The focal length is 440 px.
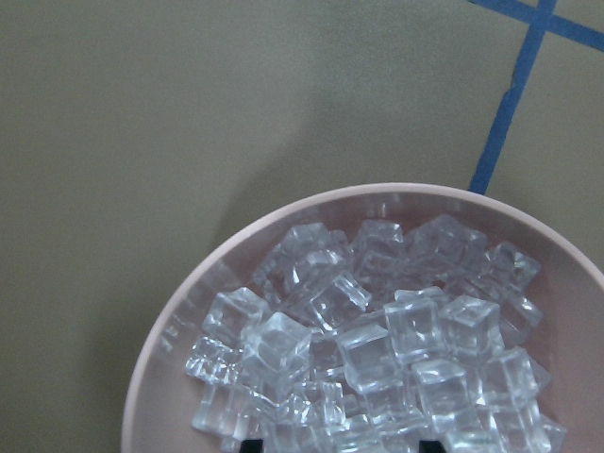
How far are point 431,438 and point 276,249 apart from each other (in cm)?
10.7

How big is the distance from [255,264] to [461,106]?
0.502 ft

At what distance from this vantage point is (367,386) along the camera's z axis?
0.197m

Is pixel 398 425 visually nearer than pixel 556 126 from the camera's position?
Yes

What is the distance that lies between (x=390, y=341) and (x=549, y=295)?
7.2 centimetres

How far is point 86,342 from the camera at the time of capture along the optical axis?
0.840 ft

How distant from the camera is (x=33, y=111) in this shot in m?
0.251

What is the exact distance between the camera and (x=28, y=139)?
9.91 inches

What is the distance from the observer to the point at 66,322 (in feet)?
0.839

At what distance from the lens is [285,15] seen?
25.0 cm

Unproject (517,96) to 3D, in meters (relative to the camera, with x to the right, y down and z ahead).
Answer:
(0.124, -0.074, 0.253)

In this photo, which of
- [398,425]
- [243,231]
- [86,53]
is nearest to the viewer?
[243,231]

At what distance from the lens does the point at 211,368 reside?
19.9 cm

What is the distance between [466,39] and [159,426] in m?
0.255

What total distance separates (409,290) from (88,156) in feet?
0.635

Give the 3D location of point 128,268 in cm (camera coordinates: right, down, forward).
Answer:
(-10.2, 2.5, 25.5)

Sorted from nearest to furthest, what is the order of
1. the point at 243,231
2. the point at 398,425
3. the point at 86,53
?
the point at 243,231, the point at 398,425, the point at 86,53

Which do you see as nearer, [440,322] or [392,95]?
[440,322]

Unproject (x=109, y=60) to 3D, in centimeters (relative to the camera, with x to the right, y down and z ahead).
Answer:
(-11.1, -9.4, 25.0)

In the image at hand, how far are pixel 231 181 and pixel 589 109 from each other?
0.212 meters

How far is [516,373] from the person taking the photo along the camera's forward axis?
0.630 feet

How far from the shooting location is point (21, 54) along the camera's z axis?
0.820 ft

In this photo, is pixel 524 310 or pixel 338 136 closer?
pixel 524 310
